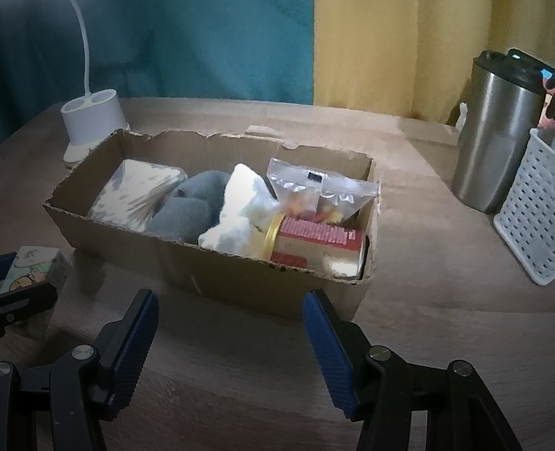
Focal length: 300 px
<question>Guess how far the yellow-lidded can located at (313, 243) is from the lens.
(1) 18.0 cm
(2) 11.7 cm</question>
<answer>1</answer>
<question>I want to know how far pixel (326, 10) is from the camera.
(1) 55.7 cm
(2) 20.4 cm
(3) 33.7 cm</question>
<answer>3</answer>
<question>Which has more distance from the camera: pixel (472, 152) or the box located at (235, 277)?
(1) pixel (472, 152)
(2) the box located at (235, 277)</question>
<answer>1</answer>
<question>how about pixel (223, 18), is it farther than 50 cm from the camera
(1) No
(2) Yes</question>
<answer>1</answer>
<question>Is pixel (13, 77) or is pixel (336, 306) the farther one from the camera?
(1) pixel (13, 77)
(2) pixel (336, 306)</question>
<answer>1</answer>
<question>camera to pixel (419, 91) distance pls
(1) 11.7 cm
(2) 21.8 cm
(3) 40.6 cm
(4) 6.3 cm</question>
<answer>3</answer>
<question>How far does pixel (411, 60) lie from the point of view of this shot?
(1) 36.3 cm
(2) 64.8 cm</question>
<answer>1</answer>
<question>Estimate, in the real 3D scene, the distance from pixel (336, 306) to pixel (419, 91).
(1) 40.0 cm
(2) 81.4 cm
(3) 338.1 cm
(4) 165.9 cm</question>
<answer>1</answer>
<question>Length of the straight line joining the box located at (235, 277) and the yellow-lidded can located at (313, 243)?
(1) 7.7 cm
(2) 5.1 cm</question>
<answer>2</answer>
